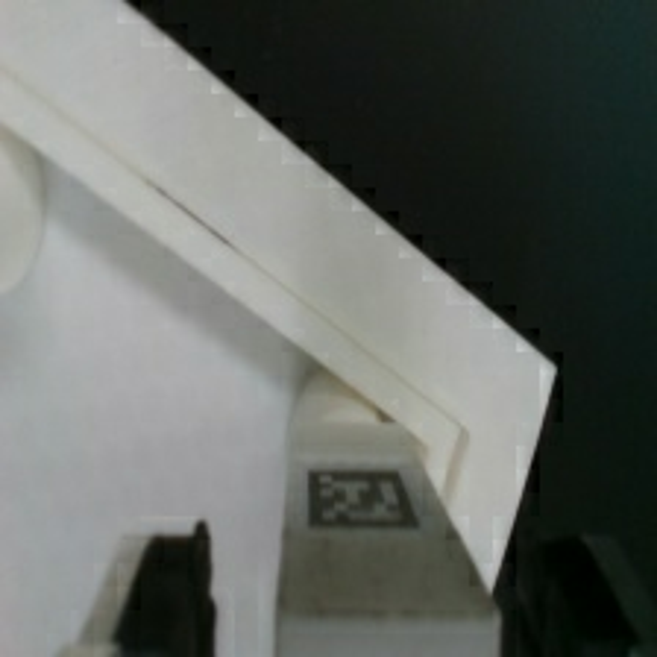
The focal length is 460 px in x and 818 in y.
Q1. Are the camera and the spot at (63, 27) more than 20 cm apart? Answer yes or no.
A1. No

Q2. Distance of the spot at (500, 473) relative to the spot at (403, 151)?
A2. Estimated: 6.3 cm.

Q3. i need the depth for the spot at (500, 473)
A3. It's 13.6 cm away.

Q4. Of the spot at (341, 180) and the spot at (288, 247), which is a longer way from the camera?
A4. Farther: the spot at (341, 180)

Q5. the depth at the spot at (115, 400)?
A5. Close to 14.4 cm.

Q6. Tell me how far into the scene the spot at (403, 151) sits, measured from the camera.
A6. Its depth is about 14.9 cm.

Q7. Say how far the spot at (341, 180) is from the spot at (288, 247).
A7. 3.4 cm

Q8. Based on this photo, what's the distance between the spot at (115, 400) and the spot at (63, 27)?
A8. The distance is about 6.4 cm.

